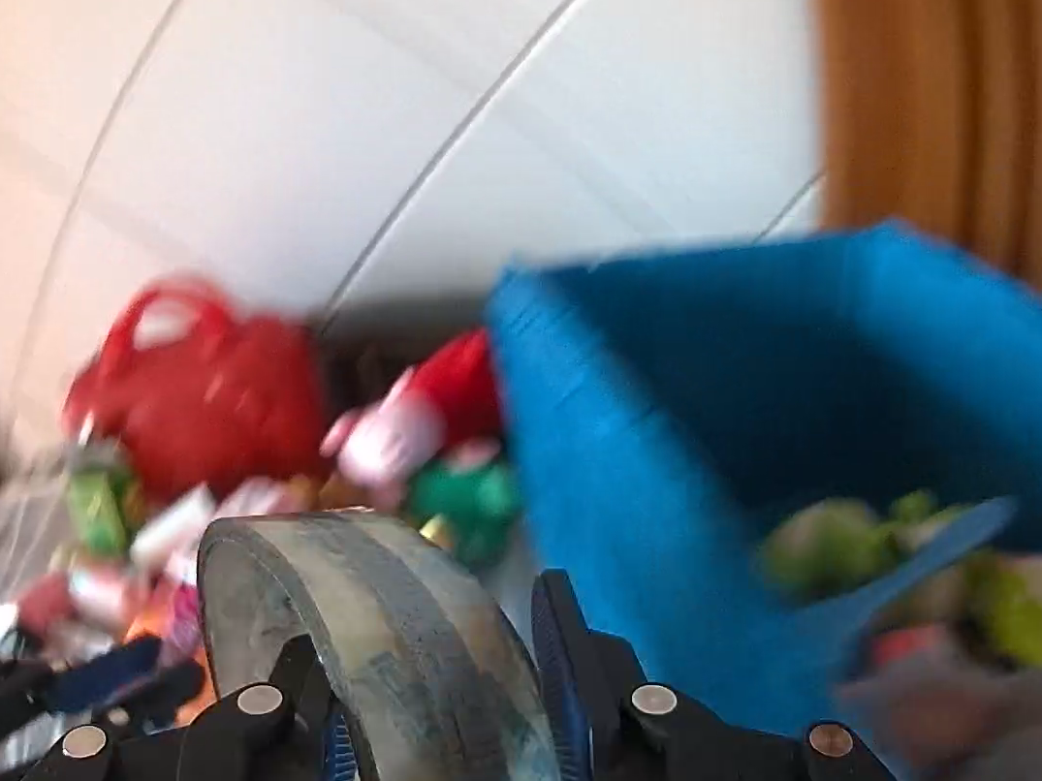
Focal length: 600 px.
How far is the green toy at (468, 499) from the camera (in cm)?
55.6
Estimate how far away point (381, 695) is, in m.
0.083
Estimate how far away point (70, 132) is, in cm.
51.9
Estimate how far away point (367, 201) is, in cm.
70.7
